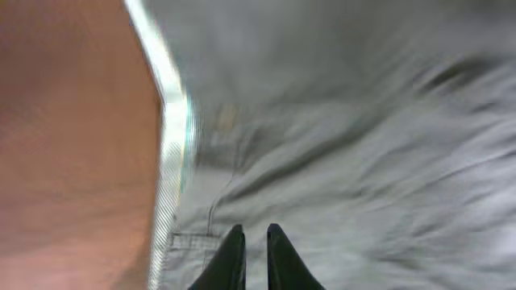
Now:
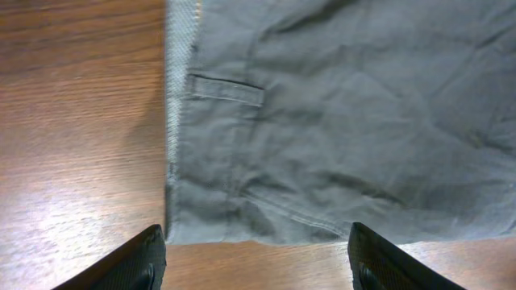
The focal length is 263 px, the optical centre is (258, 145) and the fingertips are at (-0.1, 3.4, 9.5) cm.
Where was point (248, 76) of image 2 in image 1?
[210, 229]
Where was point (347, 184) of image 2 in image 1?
out of view
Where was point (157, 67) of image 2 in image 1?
[146, 227]
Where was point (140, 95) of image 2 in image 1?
[132, 249]
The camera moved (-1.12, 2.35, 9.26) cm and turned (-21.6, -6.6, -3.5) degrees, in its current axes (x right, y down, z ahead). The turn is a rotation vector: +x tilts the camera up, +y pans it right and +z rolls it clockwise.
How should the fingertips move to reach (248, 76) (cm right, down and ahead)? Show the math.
Match in image 1: (210, 229)
Lens distortion: small
Corrected for the turn = (210, 229) rotated by (21.6, 6.6, 3.5) degrees = (241, 125)
Shift in y = 125 − 76 = 49 px
Pixels from centre = 125 − 145 = -20 px
Depth = (focal length × move down − pixels from centre × move ahead) / shift = (263 × 2.35 − (-20) × 9.26) / 49 = (618.05 − (-185.2)) / 49 = 803.25 / 49 = 16.4 cm
Right of the camera = (x − centre x) × depth / focal length = (248 − 258) × 16.4 / 263 = -0.6 cm
Down from the camera = (y − centre y) × depth / focal length = (76 − 145) × 16.4 / 263 = -4.3 cm
Offset = (right, down, depth) − fingertips = (-0.6, -4.3, 16.4) − (-0.1, 3.4, 9.5) = (-0.5, -7.7, 6.9) cm
Is that point where the fingertips would close? no
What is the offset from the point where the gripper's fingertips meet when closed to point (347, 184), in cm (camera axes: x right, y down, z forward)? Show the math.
Match in image 1: out of view, so can't triangulate
Depth ≈ 18.3 cm
Right of the camera = (x − centre x) × depth / focal length = (347 − 258) × 18.3 / 263 = 6.2 cm
Down from the camera = (y − centre y) × depth / focal length = (184 − 145) × 18.3 / 263 = 2.7 cm
Offset = (right, down, depth) − fingertips = (6.2, 2.7, 18.3) − (-0.1, 3.4, 9.5) = (6.3, -0.7, 8.8) cm
Is that point where the fingertips would close? no
